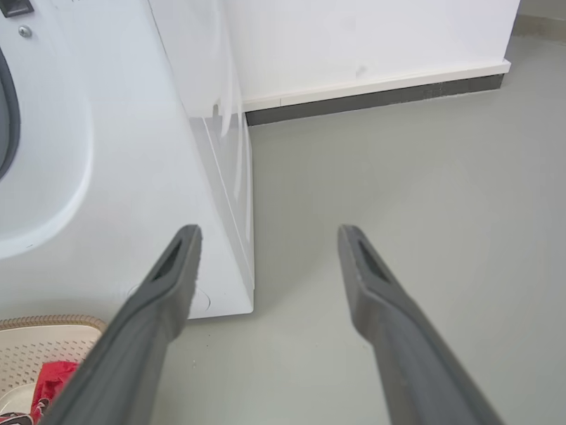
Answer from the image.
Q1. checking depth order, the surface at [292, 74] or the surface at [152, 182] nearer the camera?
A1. surface at [152, 182]

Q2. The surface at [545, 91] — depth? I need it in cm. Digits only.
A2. 90.3

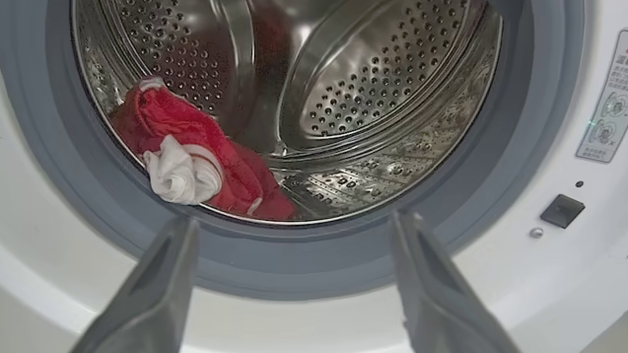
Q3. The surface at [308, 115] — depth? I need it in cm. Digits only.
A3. 71.7

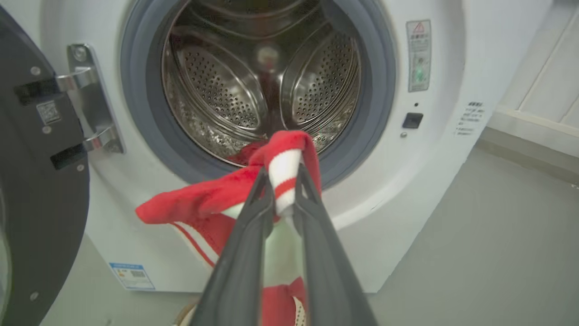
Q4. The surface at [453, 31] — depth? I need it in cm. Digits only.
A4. 23.3

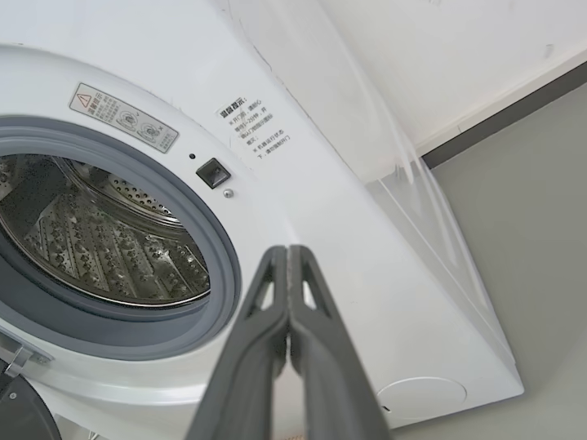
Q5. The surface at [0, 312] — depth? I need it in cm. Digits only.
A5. 47.8

